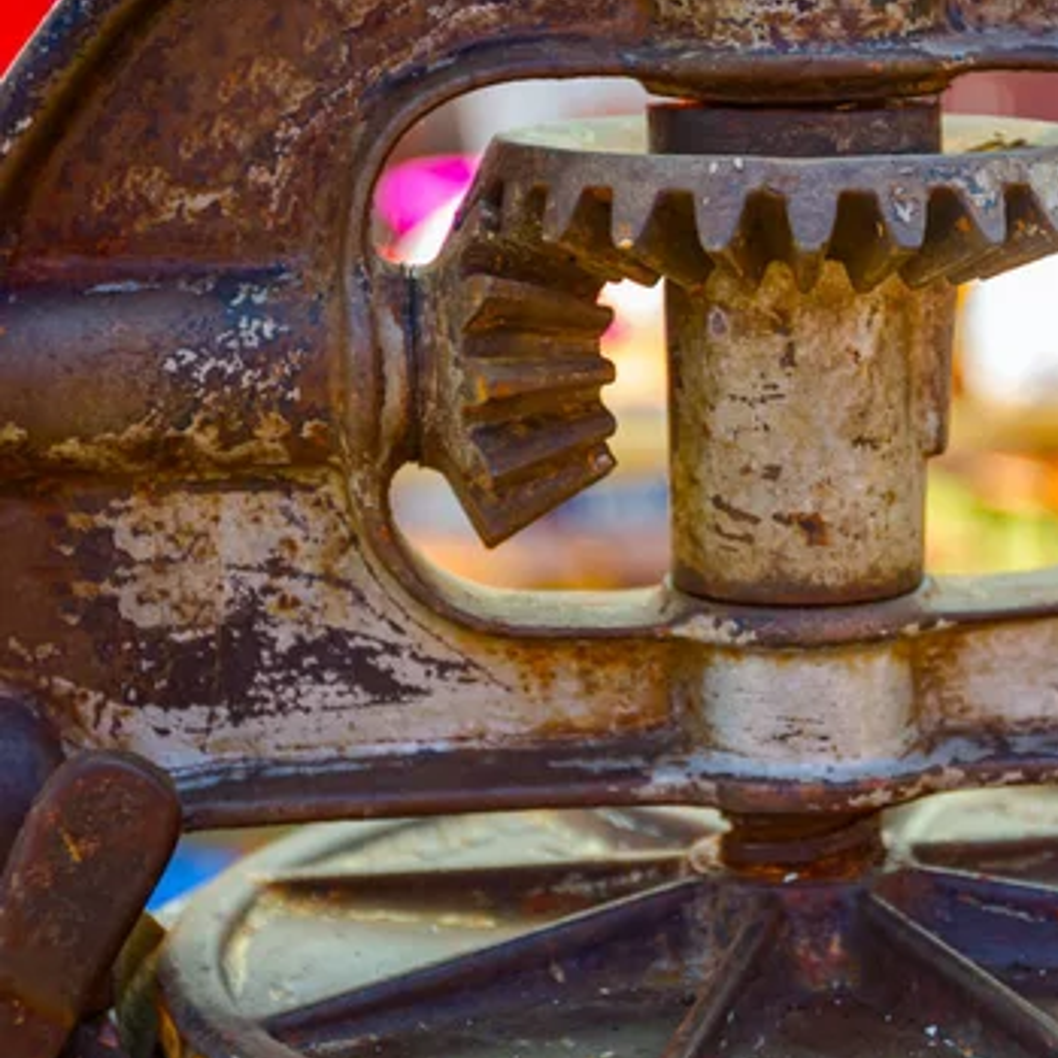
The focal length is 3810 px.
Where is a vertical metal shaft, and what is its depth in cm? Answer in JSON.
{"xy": [798, 389], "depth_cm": 62.7}
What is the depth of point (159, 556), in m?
0.623
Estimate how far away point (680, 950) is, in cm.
65.7
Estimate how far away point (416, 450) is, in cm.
63.2
